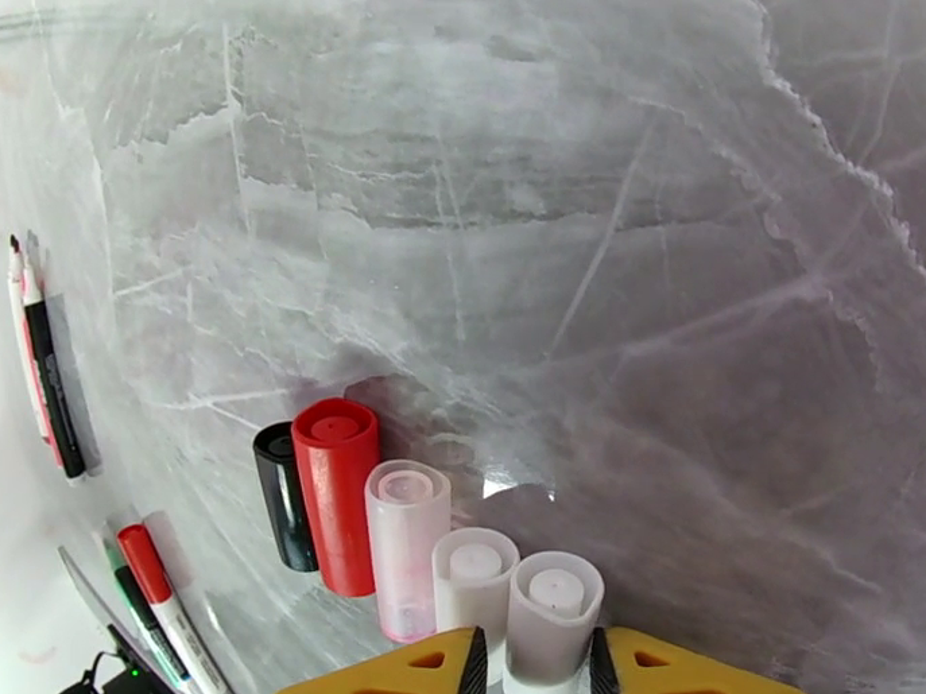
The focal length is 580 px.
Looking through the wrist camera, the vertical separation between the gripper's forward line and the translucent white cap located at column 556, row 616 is 13 millimeters up.
